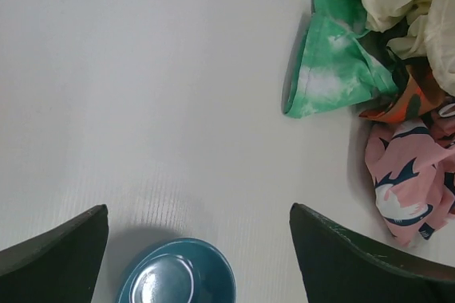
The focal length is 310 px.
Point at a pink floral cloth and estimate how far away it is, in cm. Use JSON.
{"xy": [409, 158], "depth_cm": 41.4}
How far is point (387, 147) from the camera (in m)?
0.438
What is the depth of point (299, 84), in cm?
38.7
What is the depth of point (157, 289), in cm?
30.3
